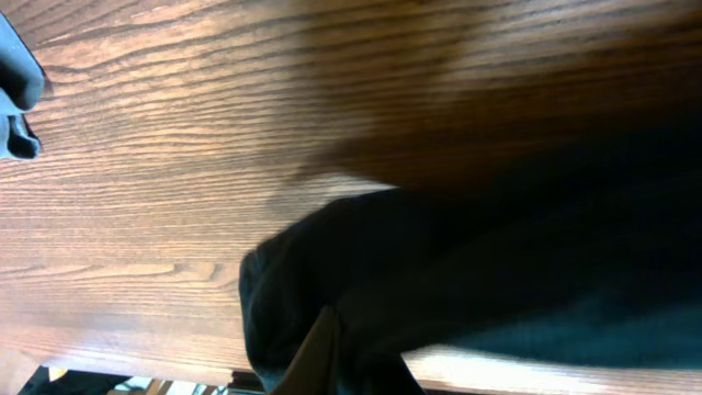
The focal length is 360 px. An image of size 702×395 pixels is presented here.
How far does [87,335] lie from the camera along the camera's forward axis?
0.44m

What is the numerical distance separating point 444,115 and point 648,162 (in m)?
0.08

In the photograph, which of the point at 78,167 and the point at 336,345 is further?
the point at 78,167

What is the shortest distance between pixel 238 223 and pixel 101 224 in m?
0.12

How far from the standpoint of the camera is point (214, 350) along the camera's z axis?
1.282ft

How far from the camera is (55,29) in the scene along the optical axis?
15.6 centimetres

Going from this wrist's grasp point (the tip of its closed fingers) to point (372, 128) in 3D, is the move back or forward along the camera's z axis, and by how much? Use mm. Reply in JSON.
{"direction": "forward", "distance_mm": 66}

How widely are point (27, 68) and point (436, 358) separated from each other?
1.090ft

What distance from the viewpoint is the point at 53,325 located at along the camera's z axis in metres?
0.43

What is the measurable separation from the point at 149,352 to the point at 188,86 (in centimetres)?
40.5

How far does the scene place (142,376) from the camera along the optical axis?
20.34 inches

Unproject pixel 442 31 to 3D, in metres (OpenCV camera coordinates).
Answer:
(0.032, -0.060, 0.128)

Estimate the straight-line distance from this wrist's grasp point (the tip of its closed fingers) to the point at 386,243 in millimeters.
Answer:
88

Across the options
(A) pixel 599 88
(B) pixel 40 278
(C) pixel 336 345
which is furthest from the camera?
(B) pixel 40 278

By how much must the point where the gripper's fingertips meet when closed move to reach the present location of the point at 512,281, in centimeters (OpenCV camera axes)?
(7.0, 0.2, 5.8)

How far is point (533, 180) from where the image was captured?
0.524 feet

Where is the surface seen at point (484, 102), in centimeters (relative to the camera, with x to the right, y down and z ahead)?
(5.3, -3.9, 14.3)

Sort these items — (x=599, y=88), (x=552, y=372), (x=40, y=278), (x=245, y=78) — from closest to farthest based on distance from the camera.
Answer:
(x=599, y=88)
(x=245, y=78)
(x=552, y=372)
(x=40, y=278)

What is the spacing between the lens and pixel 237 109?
0.17 metres

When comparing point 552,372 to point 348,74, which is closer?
point 348,74

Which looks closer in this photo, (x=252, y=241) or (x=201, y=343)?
(x=252, y=241)

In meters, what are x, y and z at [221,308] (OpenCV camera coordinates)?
(-0.117, 0.099, 0.317)

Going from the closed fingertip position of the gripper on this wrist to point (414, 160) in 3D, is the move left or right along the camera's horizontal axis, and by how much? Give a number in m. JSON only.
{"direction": "right", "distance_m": 0.030}

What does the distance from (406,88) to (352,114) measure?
1.05 inches

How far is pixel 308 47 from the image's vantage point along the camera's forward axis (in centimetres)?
14.1

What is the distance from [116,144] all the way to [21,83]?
4.6cm

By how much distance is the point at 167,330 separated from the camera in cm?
37.6
